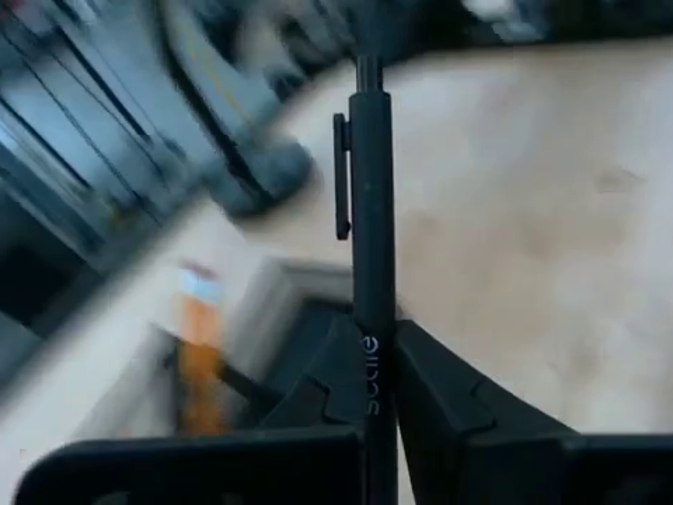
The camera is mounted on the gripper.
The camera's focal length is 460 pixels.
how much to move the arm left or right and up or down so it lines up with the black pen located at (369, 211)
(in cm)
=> 0.3 cm left and 3.1 cm up
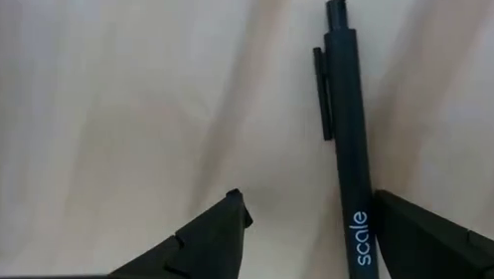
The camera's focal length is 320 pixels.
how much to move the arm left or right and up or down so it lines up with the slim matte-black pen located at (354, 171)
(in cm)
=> 1.4 cm right and 1.3 cm up
